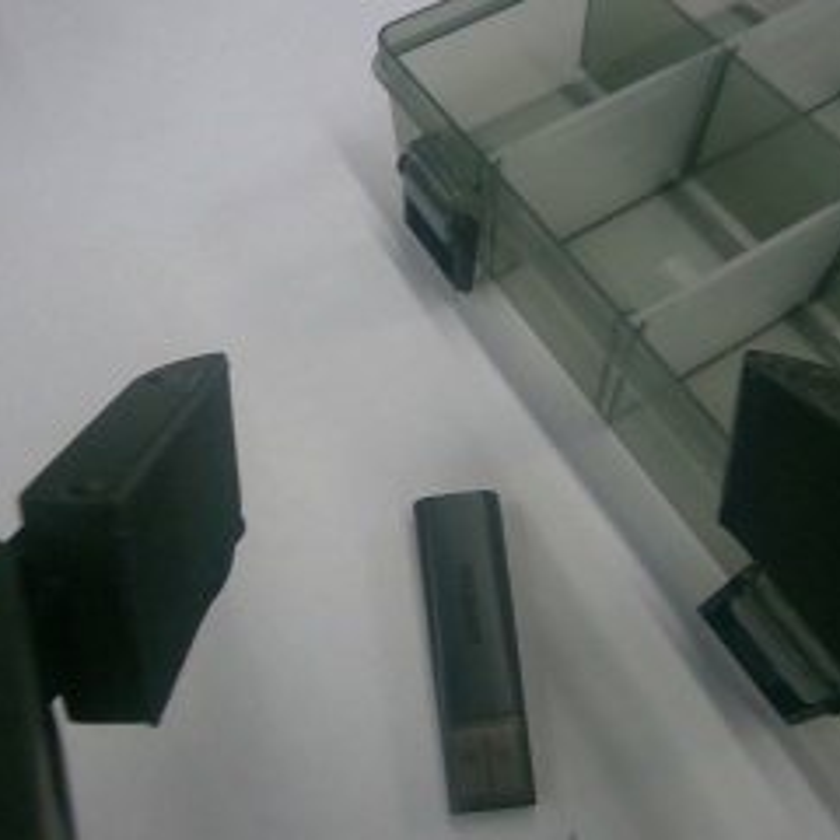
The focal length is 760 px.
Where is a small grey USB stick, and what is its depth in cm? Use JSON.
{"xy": [474, 645], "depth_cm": 14.7}
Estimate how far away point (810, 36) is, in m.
0.184
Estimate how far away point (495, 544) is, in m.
0.155
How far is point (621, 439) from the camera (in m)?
0.171
